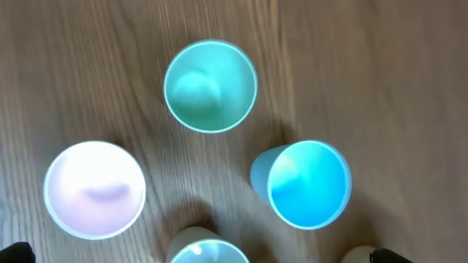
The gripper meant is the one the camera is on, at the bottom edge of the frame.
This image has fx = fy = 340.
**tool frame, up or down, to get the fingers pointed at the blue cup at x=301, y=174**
down

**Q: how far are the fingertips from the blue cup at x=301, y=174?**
about 28.4 cm

